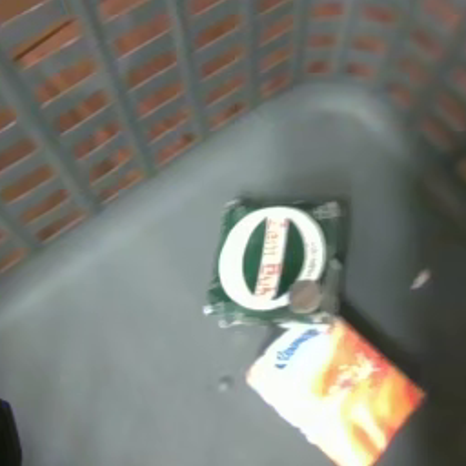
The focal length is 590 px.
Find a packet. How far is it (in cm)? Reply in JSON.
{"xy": [323, 377], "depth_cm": 28.8}
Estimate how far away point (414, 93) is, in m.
0.340
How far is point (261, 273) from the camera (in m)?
0.300
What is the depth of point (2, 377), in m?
0.302
